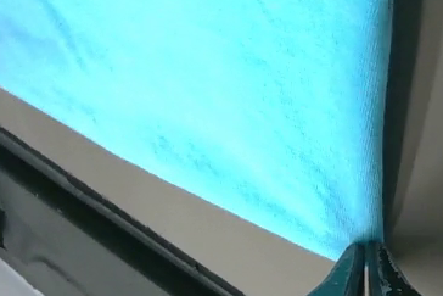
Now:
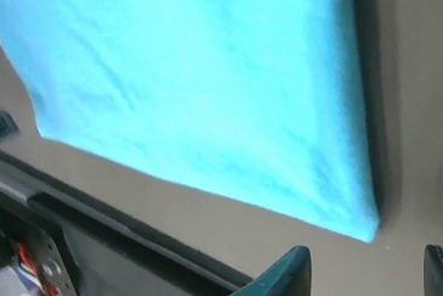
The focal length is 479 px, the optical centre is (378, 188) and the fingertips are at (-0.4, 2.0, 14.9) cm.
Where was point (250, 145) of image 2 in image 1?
[232, 147]
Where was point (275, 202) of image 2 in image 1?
[255, 215]
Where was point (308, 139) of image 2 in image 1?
[311, 158]
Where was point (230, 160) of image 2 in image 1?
[203, 156]
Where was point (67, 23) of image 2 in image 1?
out of view
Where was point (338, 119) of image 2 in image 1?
[359, 146]
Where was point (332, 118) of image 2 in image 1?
[352, 144]
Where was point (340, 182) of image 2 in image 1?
[344, 211]
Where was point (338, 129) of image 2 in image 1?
[357, 157]
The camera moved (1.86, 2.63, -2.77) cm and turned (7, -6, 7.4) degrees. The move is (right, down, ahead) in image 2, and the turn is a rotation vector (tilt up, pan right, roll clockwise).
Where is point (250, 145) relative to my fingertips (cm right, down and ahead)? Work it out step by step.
Same point in image 1: (232, 147)
Lens distortion: small
Without the rotation = (232, 147) rotated by (-7, 6, -7.4) degrees = (285, 221)
Parallax in y = 221 - 145 = 76 px
Pixels from centre = 221 - 188 = 33 px
Depth = (focal length * move down - pixels from centre * move ahead) / parallax = (479 * 2.63 - 33 * (-2.77)) / 76 = (1259.77 - (-91.41)) / 76 = 1351.18 / 76 = 17.8 cm
Right of the camera = (x - centre x) * depth / focal length = (250 - 378) * 17.8 / 479 = -4.8 cm
Down from the camera = (y - centre y) * depth / focal length = (145 - 188) * 17.8 / 479 = -1.6 cm
From the fingertips = (right, down, depth) - fingertips = (-4.8, -1.6, 17.8) - (-0.4, 2.0, 14.9) = (-4.4, -3.6, 2.9) cm
Would the fingertips close on that exact spot? no
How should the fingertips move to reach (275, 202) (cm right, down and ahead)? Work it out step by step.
Same point in image 1: (255, 215)
Lens distortion: small
Without the rotation = (255, 215) rotated by (-7, 6, -7.4) degrees = (314, 286)
Parallax in y = 286 - 202 = 84 px
Pixels from centre = 286 - 188 = 98 px
Depth = (focal length * move down - pixels from centre * move ahead) / parallax = (479 * 2.63 - 98 * (-2.77)) / 84 = (1259.77 - (-271.46)) / 84 = 1531.23 / 84 = 18.2 cm
Right of the camera = (x - centre x) * depth / focal length = (275 - 378) * 18.2 / 479 = -3.9 cm
Down from the camera = (y - centre y) * depth / focal length = (202 - 188) * 18.2 / 479 = 0.5 cm
From the fingertips = (right, down, depth) - fingertips = (-3.9, 0.5, 18.2) - (-0.4, 2.0, 14.9) = (-3.5, -1.5, 3.3) cm
Would the fingertips close on that exact spot? no
